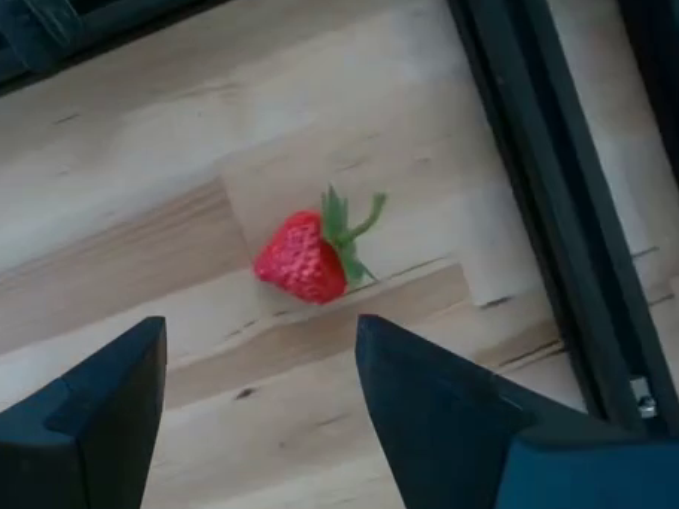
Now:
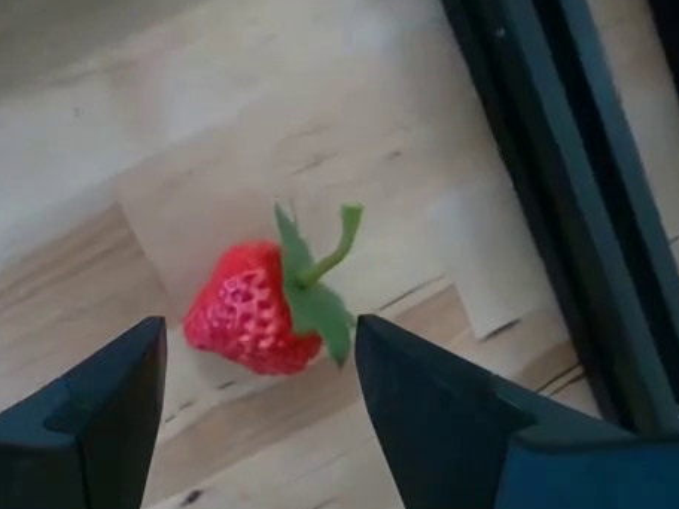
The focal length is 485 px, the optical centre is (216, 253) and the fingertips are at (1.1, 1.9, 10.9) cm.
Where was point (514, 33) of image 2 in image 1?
[508, 81]
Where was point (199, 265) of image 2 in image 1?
[270, 224]
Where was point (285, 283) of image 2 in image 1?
[327, 242]
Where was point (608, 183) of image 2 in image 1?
[580, 202]
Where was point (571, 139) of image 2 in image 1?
[550, 164]
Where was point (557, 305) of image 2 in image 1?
[543, 289]
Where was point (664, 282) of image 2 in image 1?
[625, 287]
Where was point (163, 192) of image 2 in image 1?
[250, 172]
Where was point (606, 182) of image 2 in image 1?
[579, 201]
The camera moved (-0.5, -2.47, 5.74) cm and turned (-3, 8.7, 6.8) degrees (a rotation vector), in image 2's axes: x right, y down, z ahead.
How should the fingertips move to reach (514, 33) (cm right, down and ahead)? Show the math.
Match in image 1: (508, 81)
Lens distortion: small
Corrected for the turn = (508, 81) rotated by (3, -8.7, -6.8) degrees = (398, 38)
Shift in x = 398 − 514 = -116 px
Pixels from centre = 398 − 216 = 182 px
Depth = (focal length × move right − pixels from centre × move ahead) / shift = (485 × (-0.5) − 182 × 5.74) / (-116) = (-242.5 − 1044.68) / (-116) = -1287.18 / (-116) = 11.1 cm
Right of the camera = (x − centre x) × depth / focal length = (514 − 216) × 11.1 / 485 = 6.8 cm
Down from the camera = (y − centre y) × depth / focal length = (33 − 253) × 11.1 / 485 = -5.0 cm
From the fingertips = (right, down, depth) − fingertips = (6.8, -5.0, 11.1) − (1.1, 1.9, 10.9) = (5.7, -6.9, 0.2) cm
Between the fingers? no
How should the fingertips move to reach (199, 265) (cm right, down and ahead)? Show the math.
Match in image 1: (270, 224)
Lens distortion: small
Corrected for the turn = (270, 224) rotated by (3, -8.7, -6.8) degrees = (191, 197)
Shift in y = 197 − 265 = -68 px
Pixels from centre = 197 − 253 = -56 px
Depth = (focal length × move down − pixels from centre × move ahead) / shift = (485 × (-2.47) − (-56) × 5.74) / (-68) = (-1197.95 − (-321.44)) / (-68) = -876.51 / (-68) = 12.9 cm
Right of the camera = (x − centre x) × depth / focal length = (199 − 216) × 12.9 / 485 = -0.5 cm
Down from the camera = (y − centre y) × depth / focal length = (265 − 253) × 12.9 / 485 = 0.3 cm
From the fingertips = (right, down, depth) − fingertips = (-0.5, 0.3, 12.9) − (1.1, 1.9, 10.9) = (-1.6, -1.6, 2.0) cm
Between the fingers? no
